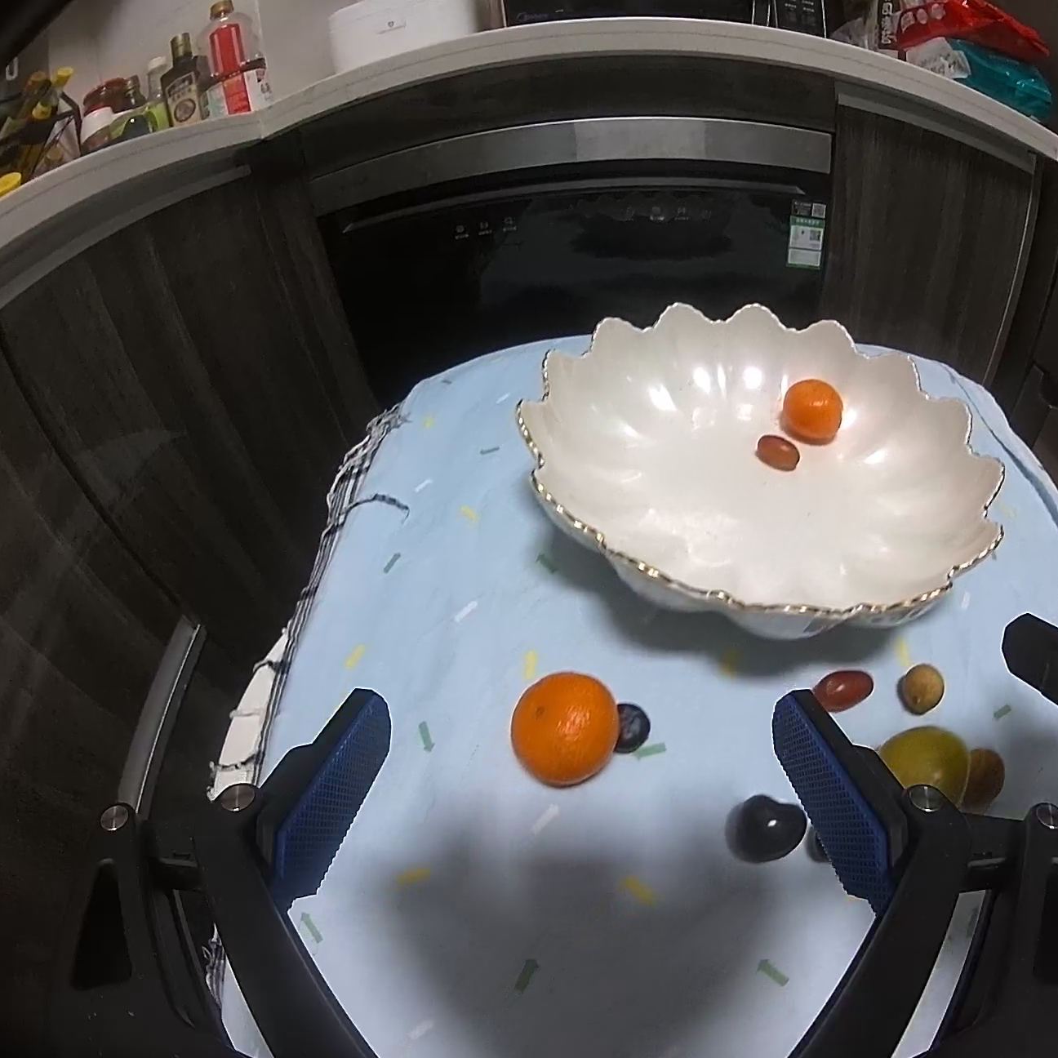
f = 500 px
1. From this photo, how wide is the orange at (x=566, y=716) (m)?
0.043 m
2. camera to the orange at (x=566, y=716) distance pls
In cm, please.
18.3 cm
